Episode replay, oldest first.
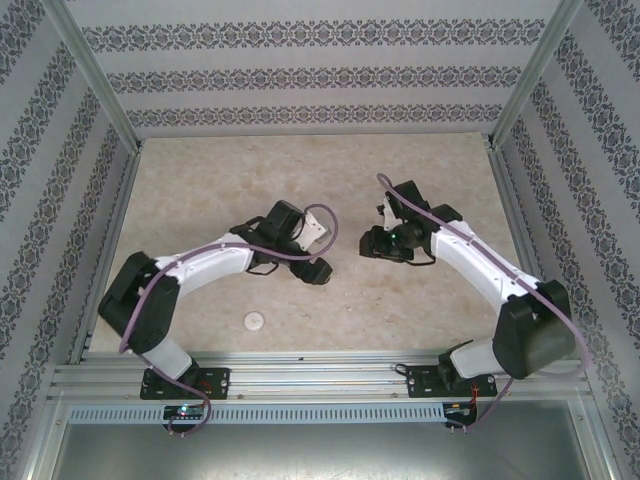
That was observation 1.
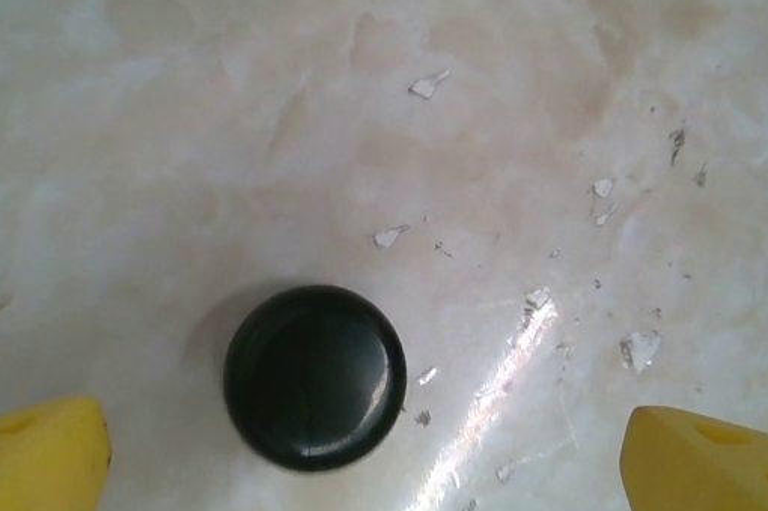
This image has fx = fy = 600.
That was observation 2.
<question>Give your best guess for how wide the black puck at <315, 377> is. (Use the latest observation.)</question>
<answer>Around 0.048 m</answer>
